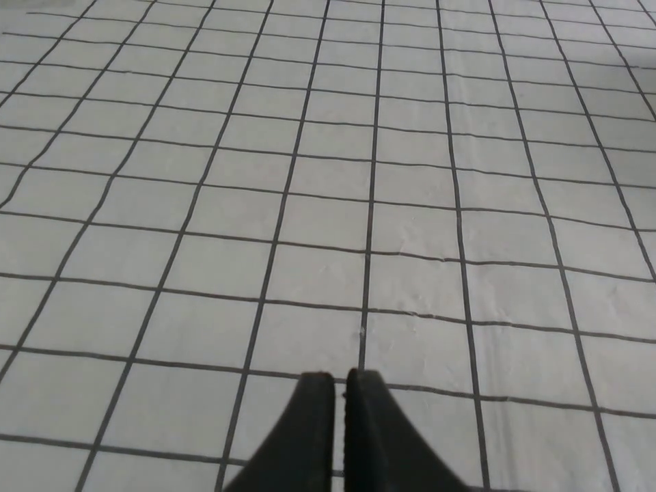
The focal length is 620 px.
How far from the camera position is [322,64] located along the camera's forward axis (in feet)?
1.509

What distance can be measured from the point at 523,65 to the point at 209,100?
0.795 ft

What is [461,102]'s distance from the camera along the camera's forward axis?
43.3 cm

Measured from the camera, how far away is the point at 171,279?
0.955ft

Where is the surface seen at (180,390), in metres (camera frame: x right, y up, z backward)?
(-0.060, -0.058, -0.248)

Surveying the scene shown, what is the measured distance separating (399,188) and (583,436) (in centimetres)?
16.5

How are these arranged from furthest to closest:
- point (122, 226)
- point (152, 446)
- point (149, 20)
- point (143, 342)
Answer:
point (149, 20), point (122, 226), point (143, 342), point (152, 446)

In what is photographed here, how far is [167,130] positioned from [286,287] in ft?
0.493

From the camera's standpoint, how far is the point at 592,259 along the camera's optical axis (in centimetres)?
32.2

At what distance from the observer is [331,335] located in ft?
0.896

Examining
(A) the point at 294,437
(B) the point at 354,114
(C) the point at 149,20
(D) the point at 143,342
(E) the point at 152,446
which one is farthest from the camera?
(C) the point at 149,20

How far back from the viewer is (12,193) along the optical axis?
0.328m

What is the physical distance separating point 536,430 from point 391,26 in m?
0.374

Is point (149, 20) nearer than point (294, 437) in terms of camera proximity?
No

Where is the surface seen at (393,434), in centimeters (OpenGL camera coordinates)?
(1.0, -2.7, -9.0)

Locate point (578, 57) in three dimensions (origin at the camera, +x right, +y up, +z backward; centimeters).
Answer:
(19.9, 15.0, -50.0)

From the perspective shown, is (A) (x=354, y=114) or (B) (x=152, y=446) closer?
(B) (x=152, y=446)

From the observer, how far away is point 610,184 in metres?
0.371

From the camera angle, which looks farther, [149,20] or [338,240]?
[149,20]

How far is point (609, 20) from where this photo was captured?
1.834 ft

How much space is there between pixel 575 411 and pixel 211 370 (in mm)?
150

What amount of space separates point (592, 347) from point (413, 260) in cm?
9.0

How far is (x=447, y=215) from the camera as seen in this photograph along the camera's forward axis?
0.340 metres
